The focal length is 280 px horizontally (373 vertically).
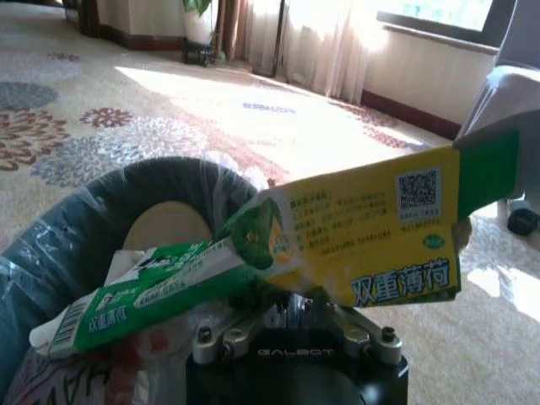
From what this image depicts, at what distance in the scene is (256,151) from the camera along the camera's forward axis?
1.273 metres

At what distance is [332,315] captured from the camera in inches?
5.57

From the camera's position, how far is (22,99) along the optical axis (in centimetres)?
125.9

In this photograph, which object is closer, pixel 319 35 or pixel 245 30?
pixel 319 35

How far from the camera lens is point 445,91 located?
2040mm

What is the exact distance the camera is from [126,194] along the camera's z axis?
248mm

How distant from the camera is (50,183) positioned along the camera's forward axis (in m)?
0.849

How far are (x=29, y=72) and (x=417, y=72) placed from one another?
2.567 m

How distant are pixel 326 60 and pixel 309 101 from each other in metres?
0.451

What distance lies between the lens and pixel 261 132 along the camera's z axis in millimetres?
1463

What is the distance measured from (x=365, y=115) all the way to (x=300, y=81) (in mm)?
724

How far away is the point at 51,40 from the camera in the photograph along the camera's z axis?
2.142 m

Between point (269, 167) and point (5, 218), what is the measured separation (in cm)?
84.2

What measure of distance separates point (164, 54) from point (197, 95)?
1.061 meters

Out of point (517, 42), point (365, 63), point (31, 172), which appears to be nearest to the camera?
point (31, 172)

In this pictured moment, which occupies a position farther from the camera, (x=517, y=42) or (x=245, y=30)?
(x=245, y=30)

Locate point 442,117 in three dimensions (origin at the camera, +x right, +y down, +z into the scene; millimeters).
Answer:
(1290, -513, 2083)

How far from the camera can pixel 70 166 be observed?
93.4 cm

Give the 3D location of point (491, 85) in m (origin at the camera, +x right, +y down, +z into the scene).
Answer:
(1.229, -0.515, 1.538)

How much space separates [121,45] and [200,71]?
84.7cm

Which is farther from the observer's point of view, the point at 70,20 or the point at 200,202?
the point at 70,20

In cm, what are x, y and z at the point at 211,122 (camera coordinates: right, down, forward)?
(-32.9, -33.6, 145.2)

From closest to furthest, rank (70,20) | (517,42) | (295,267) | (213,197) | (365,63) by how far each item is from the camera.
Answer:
(295,267) < (213,197) < (517,42) < (365,63) < (70,20)
